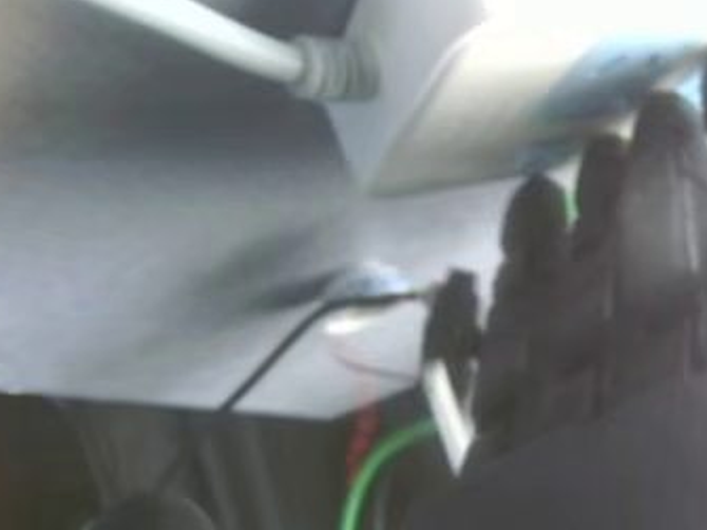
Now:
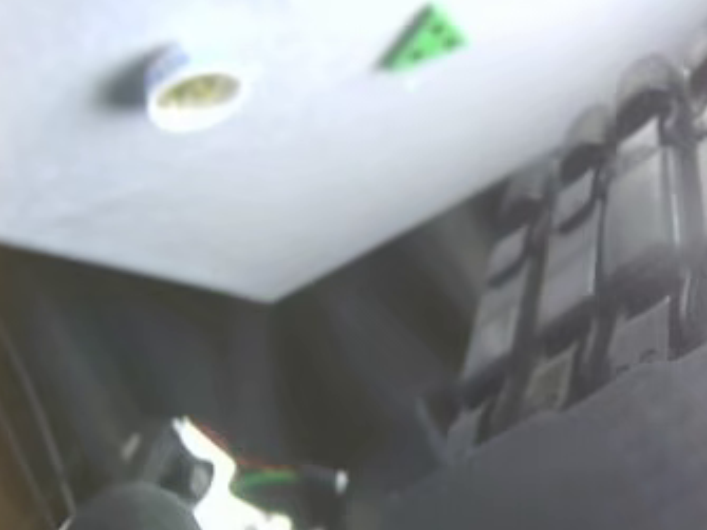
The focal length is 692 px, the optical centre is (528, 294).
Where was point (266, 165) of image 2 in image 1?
[382, 328]
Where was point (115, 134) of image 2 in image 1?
[272, 322]
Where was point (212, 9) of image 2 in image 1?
[399, 237]
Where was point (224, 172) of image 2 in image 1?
[346, 336]
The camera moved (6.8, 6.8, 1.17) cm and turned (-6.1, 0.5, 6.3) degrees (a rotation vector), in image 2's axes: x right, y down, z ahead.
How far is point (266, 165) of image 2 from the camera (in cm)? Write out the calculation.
Match in image 1: (382, 328)
Lens distortion: small
Without the rotation = (382, 328) rotated by (6.1, -0.5, -6.3) degrees = (376, 271)
Disparity in x = 376 - 266 = 110 px
Pixels from centre = 376 - 528 = -152 px
Depth = (focal length · move right - pixels from centre · move ahead) / disparity = (692 · 6.8 - (-152) · 1.17) / 110 = (4705.6 - (-177.84)) / 110 = 4883.44 / 110 = 44.4 cm
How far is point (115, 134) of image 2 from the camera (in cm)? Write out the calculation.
Match in image 1: (272, 322)
Lens distortion: small
Without the rotation = (272, 322) rotated by (6.1, -0.5, -6.3) degrees = (266, 277)
Disparity in x = 266 - 115 = 151 px
Pixels from centre = 266 - 528 = -262 px
Depth = (focal length · move right - pixels from centre · move ahead) / disparity = (692 · 6.8 - (-262) · 1.17) / 151 = (4705.6 - (-306.54)) / 151 = 5012.14 / 151 = 33.2 cm
